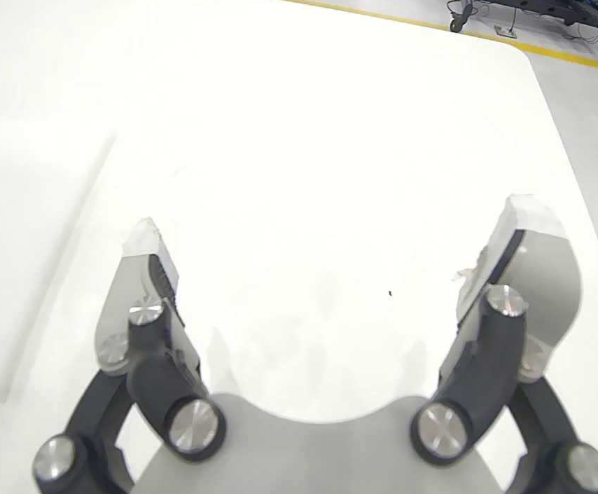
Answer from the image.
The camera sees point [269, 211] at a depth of 24.6 centimetres.
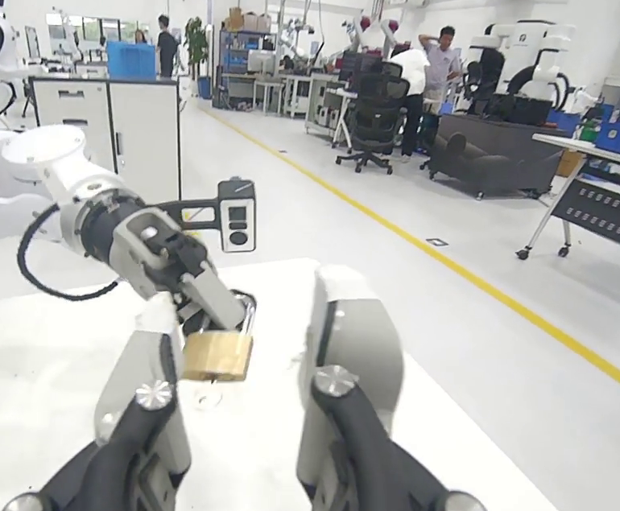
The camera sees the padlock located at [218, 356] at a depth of 21.9 centimetres.
